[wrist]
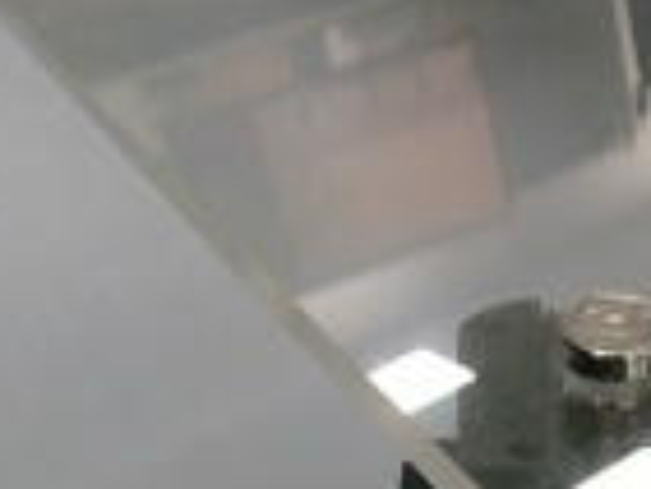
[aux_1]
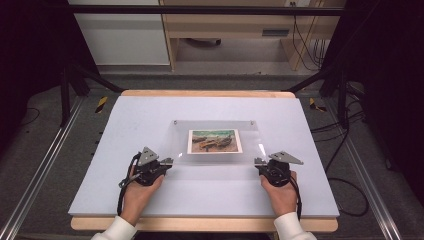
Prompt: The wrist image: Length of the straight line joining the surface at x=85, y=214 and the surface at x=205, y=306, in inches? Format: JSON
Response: {"value_in": 1.2}

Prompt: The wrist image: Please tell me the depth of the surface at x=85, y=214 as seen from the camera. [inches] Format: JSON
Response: {"value_in": 7.3}

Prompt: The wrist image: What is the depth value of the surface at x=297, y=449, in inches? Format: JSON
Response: {"value_in": 5.8}

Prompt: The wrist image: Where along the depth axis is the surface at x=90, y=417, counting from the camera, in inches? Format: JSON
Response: {"value_in": 6.1}

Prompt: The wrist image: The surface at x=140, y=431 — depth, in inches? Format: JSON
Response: {"value_in": 6.0}

